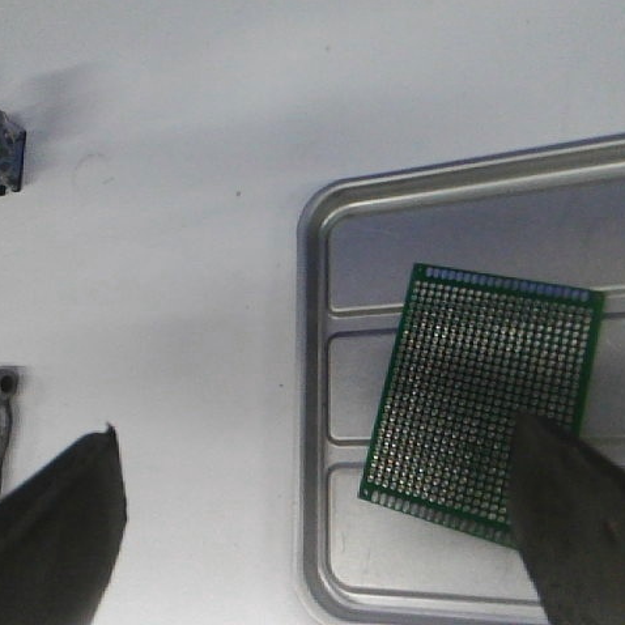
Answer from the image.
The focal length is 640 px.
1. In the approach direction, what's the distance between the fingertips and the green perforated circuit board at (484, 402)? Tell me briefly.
8.1 cm forward.
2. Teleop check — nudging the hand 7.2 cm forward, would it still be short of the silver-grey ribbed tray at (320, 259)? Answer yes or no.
Yes.
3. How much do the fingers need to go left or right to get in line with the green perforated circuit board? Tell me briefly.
5.3 cm to the right, approximately.
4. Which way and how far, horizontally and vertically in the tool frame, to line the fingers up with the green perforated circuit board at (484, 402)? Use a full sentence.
Move the gripper 5.3 cm to the right and 3.2 cm down.
